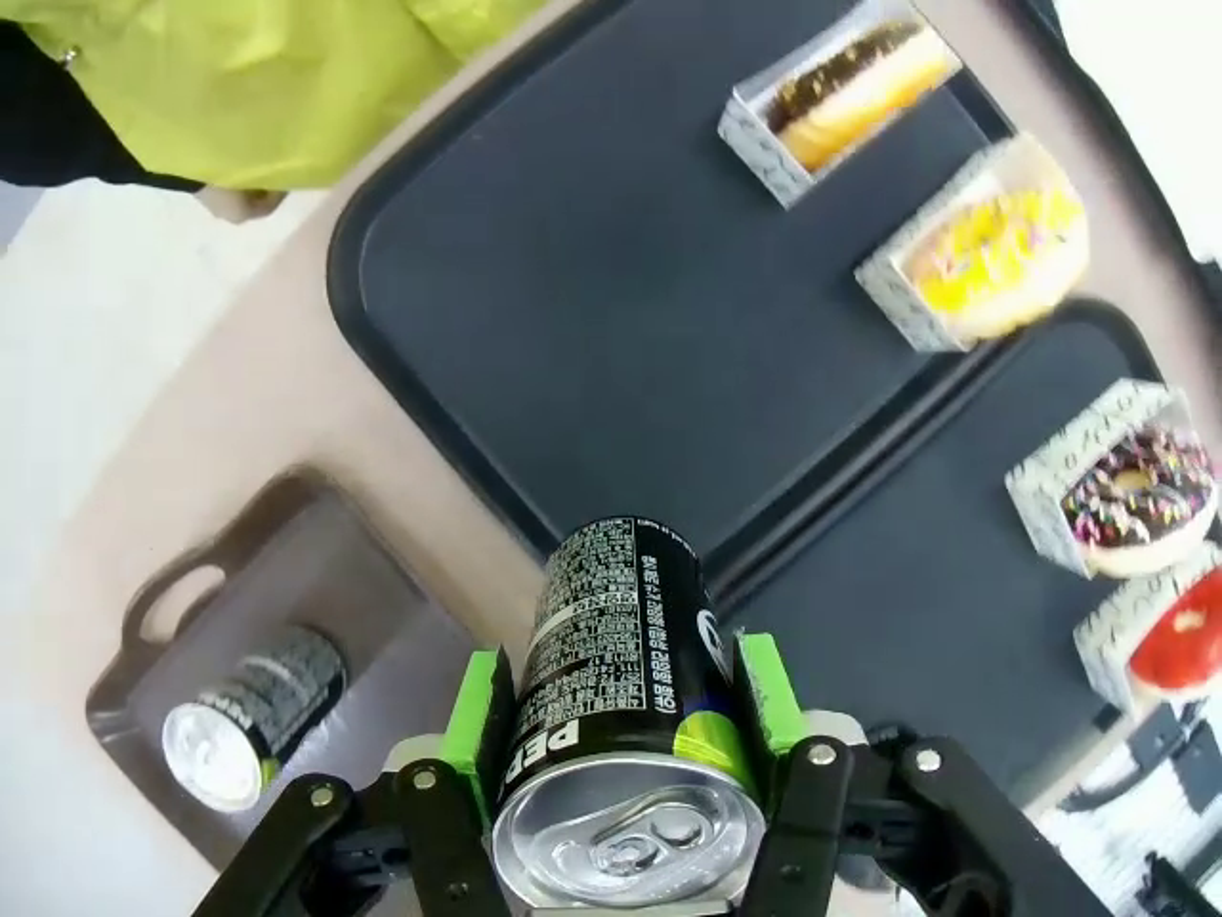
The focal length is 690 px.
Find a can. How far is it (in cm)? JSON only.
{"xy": [631, 810], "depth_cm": 10.4}
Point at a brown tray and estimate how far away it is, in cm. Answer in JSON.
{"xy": [298, 558], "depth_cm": 34.7}
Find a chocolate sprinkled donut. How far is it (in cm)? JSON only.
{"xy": [1110, 514], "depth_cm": 27.6}
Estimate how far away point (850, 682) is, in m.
0.366
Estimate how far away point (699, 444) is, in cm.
33.8
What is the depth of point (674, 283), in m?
0.321
